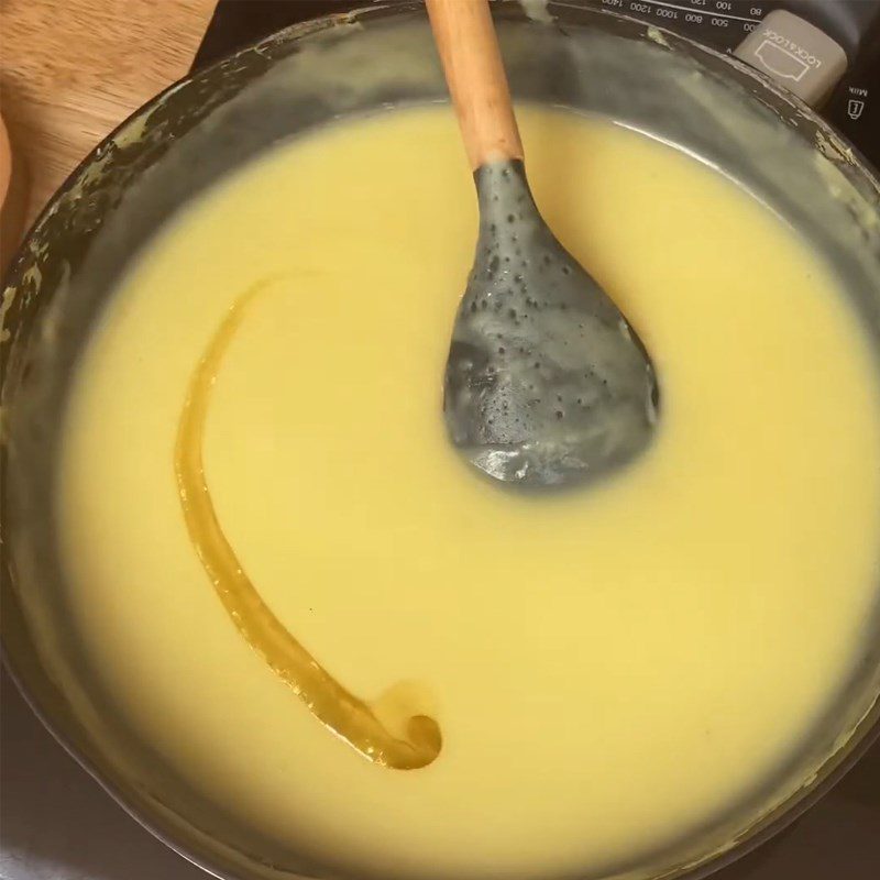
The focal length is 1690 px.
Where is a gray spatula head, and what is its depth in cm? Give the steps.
Position in the image: (540, 354)
Opposite edges: (492, 165), (573, 482)
Apparent span = sqrt((573 - 492)^2 + (482 - 165)^2) = 327 px
True span: about 10.0 cm
Distance = focal length * true span / apparent span = 1690 * 10.0 / 327 = 51.7 cm
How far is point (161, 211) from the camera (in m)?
0.572
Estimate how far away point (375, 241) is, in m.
0.573
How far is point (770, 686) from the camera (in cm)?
50.7
